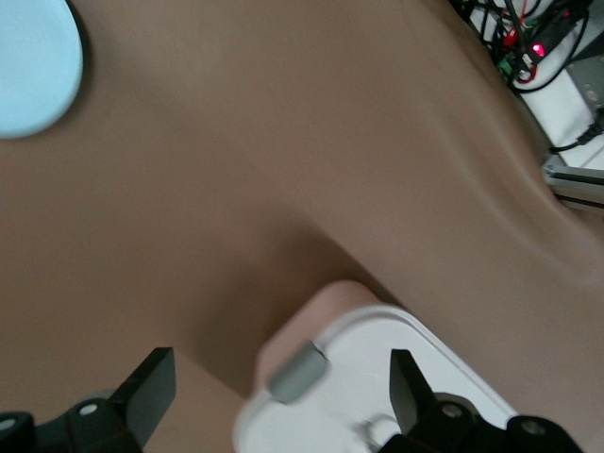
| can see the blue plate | YES |
